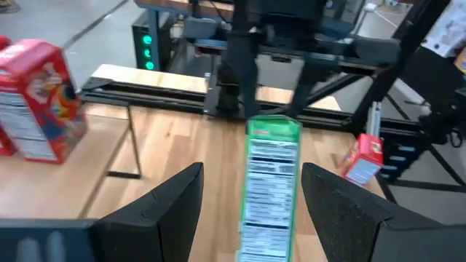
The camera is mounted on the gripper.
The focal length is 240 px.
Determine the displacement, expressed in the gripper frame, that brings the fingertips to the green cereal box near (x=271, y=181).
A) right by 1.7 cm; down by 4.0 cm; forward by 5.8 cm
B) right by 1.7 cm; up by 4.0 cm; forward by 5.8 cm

A) right by 1.7 cm; down by 4.0 cm; forward by 5.8 cm

